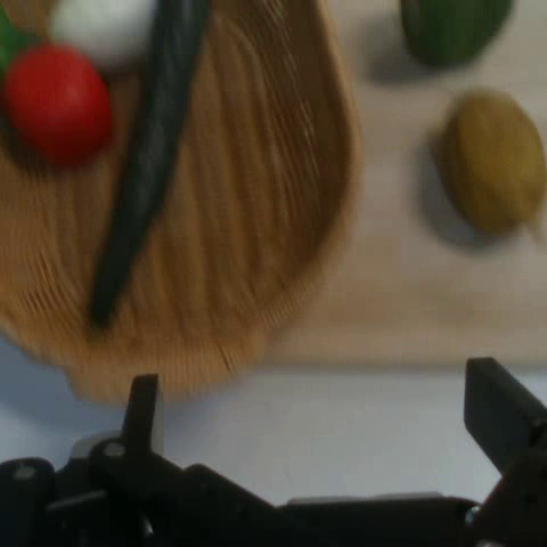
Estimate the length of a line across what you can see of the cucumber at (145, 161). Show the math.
Actual size: about 3.3 cm
Edges: (126, 157), (173, 168)
Size in the image = sqrt((173 - 126)^2 + (168 - 157)^2) = 48 px
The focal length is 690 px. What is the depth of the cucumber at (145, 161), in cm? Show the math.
Depth = focal length * actual size / size in the image = 690 * 3.3 / 48 = 47.4 cm
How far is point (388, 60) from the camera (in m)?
0.51
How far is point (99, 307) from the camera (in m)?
0.45
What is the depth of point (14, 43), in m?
0.51
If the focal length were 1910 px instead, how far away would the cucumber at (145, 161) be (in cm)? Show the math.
Depth = focal length * actual size / size in the image = 1910 * 3.3 / 48 = 131.3 cm
